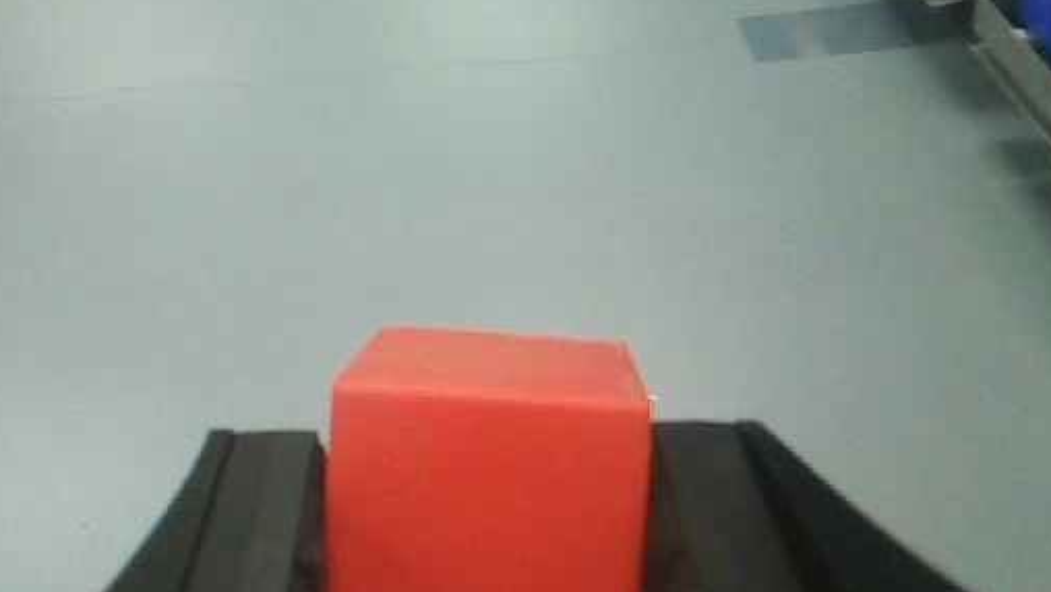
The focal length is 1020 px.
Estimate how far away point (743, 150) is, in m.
1.565
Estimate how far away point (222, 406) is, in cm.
129.4
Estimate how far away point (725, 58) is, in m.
1.731
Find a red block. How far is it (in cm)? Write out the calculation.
Position in the image: (489, 479)
Edge pixels: (328, 506), (643, 529)
Apparent size = sqrt((643 - 328)**2 + (529 - 506)**2) = 316 px
Physical size ~ 3.8 cm
Distance from the camera = focal length * physical size / apparent size = 1020 * 3.8 / 316 = 12.3 cm
